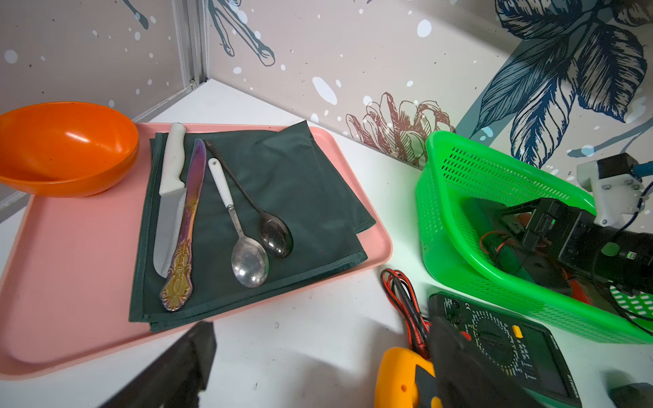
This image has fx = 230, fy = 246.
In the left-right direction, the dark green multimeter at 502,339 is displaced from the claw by 8.2in right.
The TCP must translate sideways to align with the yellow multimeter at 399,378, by 2.6in right.
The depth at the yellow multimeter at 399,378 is 7.6in.
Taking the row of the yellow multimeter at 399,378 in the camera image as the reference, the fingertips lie above it.
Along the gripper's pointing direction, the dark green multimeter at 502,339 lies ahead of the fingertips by 4.1in.
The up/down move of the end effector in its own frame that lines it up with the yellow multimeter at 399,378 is 5.0in down.
